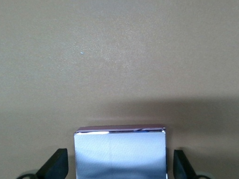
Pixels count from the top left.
The gap from the gripper tips to the phone at (120, 163) is around 2.0 centimeters.
